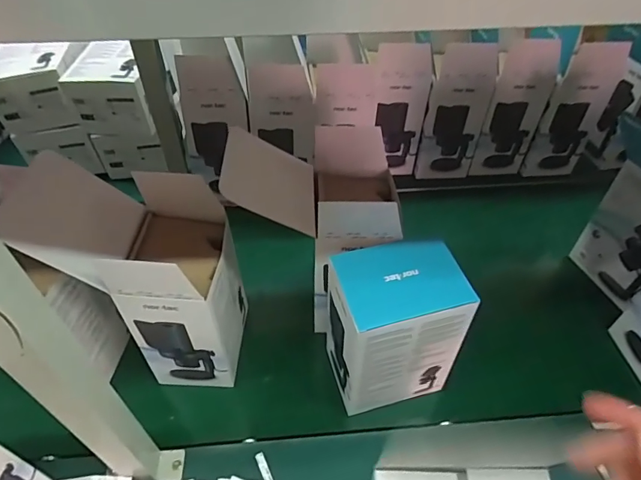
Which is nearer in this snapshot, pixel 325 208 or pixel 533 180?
pixel 325 208

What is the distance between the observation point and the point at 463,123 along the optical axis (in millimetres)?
905

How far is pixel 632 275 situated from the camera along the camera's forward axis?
745 mm

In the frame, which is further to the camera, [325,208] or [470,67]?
[470,67]

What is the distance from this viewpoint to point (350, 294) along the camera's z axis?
1.707 feet

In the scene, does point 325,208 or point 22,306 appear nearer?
point 22,306

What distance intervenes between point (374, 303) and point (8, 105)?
81.6 cm

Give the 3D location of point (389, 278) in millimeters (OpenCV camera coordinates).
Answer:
(82, 46, 536)

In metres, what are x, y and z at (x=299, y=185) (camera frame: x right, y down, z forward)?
(-0.030, -0.076, 0.634)

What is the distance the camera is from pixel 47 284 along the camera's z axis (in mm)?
526

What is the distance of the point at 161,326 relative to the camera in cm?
57.2

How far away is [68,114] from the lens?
88.5 centimetres

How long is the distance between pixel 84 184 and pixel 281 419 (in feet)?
1.617

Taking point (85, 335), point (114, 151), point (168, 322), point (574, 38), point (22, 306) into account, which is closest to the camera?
point (22, 306)

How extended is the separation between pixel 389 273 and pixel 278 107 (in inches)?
15.79

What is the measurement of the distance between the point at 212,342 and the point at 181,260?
11.5 cm

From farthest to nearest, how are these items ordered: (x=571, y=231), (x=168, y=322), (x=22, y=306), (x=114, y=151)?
(x=571, y=231) > (x=114, y=151) > (x=168, y=322) > (x=22, y=306)

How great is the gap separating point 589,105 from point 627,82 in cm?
10.5

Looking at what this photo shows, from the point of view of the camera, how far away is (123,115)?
2.876ft

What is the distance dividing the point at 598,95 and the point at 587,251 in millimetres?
300

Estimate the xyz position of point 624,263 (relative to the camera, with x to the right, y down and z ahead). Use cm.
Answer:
(50.6, 3.9, 75.2)

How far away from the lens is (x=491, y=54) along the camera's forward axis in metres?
0.804

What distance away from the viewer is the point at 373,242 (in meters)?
0.585
